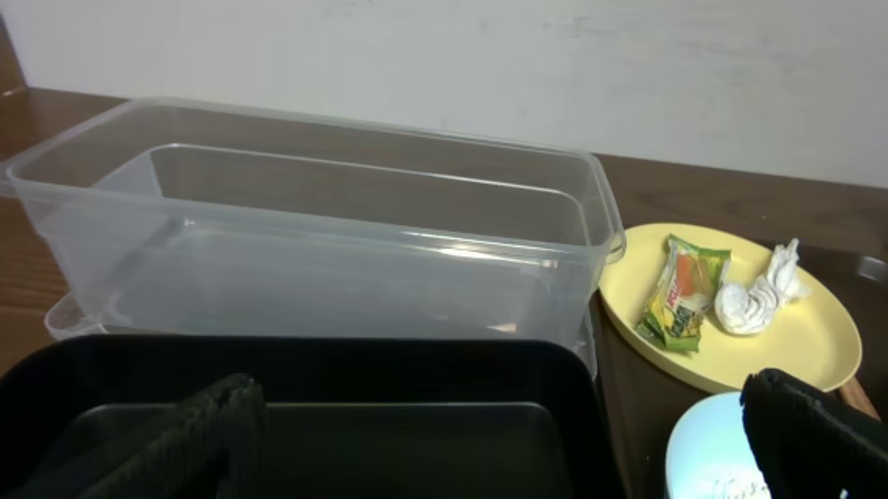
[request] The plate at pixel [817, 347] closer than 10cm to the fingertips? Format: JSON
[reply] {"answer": false}
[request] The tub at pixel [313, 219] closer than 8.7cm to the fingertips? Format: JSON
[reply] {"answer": false}
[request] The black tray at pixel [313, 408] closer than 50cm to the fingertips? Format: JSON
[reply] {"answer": true}
